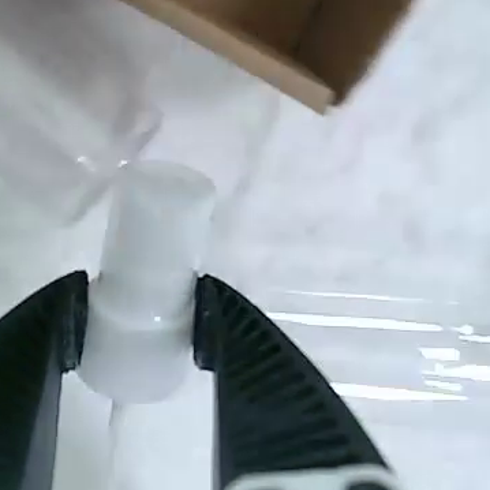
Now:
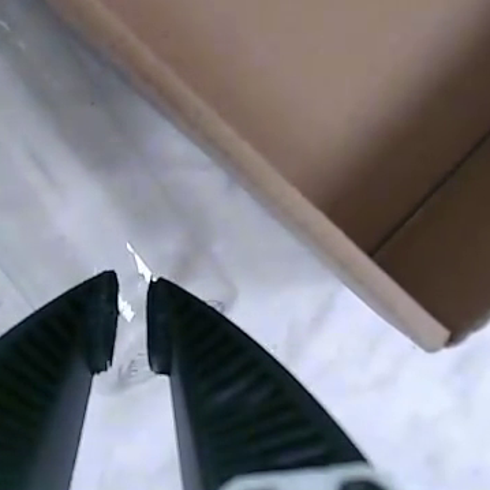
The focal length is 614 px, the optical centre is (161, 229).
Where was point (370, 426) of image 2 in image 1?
[333, 208]
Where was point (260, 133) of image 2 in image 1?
out of view
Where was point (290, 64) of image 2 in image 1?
out of view
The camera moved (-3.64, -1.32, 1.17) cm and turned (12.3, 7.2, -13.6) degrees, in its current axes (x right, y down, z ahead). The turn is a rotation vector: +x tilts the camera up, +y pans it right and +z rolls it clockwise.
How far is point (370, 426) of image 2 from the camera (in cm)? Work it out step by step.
Same point in image 1: (333, 208)
Lens distortion: small
Corrected for the turn = (333, 208) rotated by (-12.3, -7.2, 13.6) degrees = (240, 371)
Shift in x = 240 - 370 = -130 px
Pixels from centre = 240 - 161 = 79 px
Depth = (focal length × move right - pixels from centre × move ahead) / shift = (614 × (-3.64) - 79 × 1.17) / (-130) = (-2234.96 - 92.43) / (-130) = -2327.39 / (-130) = 17.9 cm
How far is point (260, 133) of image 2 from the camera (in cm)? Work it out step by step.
Same point in image 1: out of view, so can't triangulate
Depth by eye ≈ 17.0 cm
